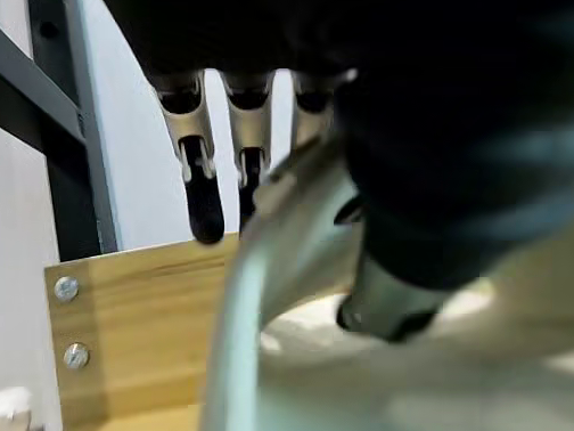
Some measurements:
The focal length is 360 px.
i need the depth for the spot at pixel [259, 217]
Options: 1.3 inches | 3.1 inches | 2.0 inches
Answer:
3.1 inches
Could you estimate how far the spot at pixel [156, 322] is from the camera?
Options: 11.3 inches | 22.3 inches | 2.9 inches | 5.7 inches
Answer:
5.7 inches
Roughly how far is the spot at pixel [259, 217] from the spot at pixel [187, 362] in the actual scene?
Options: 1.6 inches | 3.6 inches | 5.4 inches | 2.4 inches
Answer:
3.6 inches
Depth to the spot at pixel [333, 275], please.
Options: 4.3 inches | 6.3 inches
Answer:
4.3 inches
